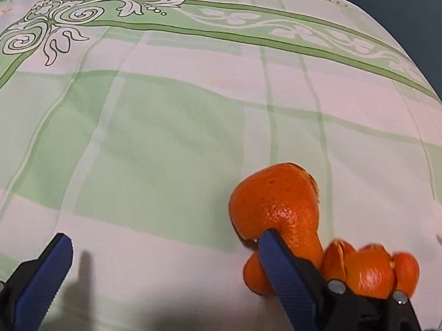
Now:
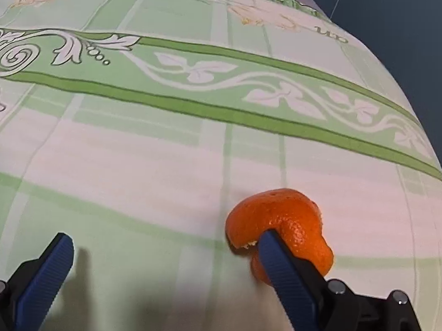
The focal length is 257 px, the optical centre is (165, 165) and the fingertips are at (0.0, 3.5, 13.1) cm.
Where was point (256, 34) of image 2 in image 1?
out of view
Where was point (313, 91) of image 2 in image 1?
[320, 31]
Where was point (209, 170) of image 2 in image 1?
[253, 67]
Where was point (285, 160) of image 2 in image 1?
[305, 67]
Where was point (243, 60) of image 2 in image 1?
[265, 12]
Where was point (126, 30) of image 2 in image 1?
out of view
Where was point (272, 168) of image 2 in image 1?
[297, 71]
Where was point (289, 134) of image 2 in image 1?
[305, 53]
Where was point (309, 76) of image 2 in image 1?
[315, 23]
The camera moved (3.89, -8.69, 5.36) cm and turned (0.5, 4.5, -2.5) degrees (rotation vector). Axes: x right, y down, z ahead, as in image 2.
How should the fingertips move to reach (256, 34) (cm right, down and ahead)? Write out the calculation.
Same point in image 1: out of view, so can't triangulate
Estimated depth ≈ 25.7 cm
Right of the camera ≈ 10.6 cm
Down from the camera ≈ -15.3 cm
Offset = (right, down, depth) − fingertips = (10.6, -15.3, 25.7) − (0.0, 3.5, 13.1) = (10.6, -18.8, 12.6) cm
Between the fingers? no
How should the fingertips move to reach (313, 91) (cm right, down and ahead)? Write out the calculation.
Same point in image 1: (320, 31)
Lens distortion: too large to triangulate
Estimated depth ≈ 20.9 cm
Right of the camera ≈ 14.2 cm
Down from the camera ≈ -7.1 cm
Offset = (right, down, depth) − fingertips = (14.2, -7.1, 20.9) − (0.0, 3.5, 13.1) = (14.2, -10.6, 7.8) cm
Between the fingers? no
